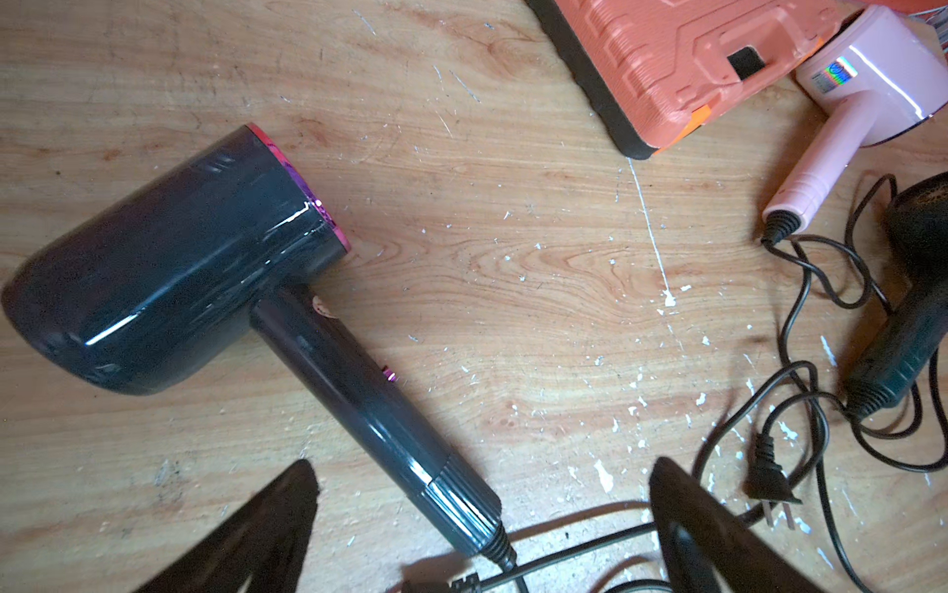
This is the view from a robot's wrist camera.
Q1. What is the up/down distance the TCP must travel in the tool frame to align with the handle at (801,194) (centimeters)?
A1. Nudge it 2.4 cm up.

Q2. How much approach distance remains between the fingertips and the handle at (801,194) (centimeters)?
A2. Approximately 23.4 cm.

Q3. left or right to line up w/ the handle at (801,194)?
A3. Pretty sure it's right.

